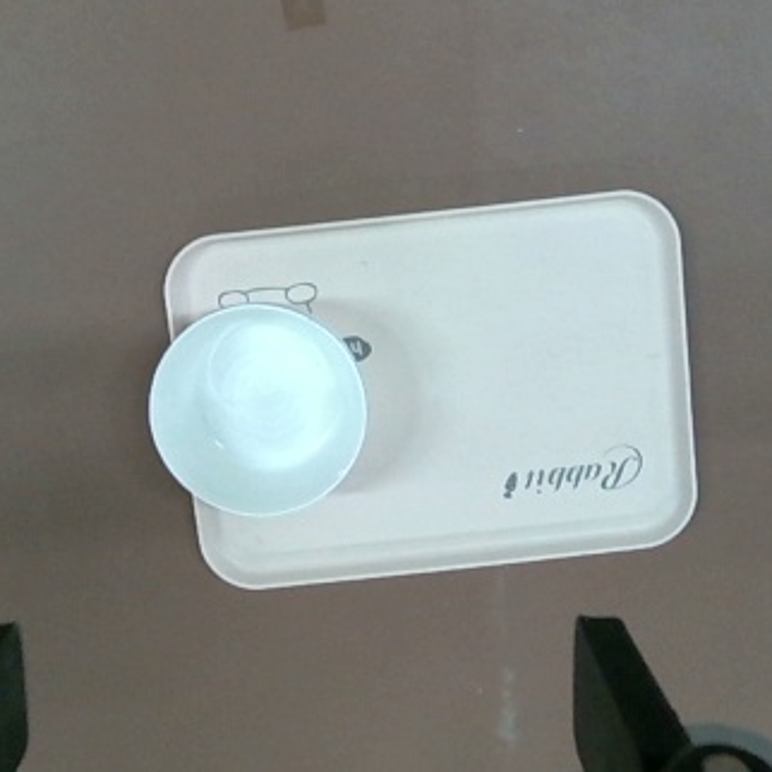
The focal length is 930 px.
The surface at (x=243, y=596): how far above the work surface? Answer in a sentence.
Its height is 0.000 m.

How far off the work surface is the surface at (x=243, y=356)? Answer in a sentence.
It's 0.016 m up.

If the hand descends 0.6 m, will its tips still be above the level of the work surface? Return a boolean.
False

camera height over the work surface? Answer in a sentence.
It's 0.555 m up.

